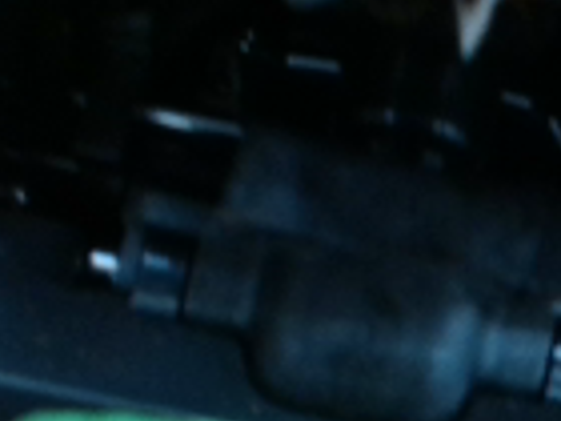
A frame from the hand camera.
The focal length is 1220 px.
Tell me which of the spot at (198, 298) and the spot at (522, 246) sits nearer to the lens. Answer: spot at (522, 246)
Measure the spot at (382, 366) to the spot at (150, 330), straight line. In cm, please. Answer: 2.4
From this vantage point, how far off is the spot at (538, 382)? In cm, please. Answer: 12.5
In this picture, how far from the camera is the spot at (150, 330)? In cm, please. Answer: 12.4
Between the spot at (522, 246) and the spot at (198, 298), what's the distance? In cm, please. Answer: 3.9
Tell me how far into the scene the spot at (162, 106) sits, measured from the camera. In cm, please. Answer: 14.6
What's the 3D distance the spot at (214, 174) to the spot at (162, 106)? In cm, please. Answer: 1.0
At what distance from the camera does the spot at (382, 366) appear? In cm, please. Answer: 11.9
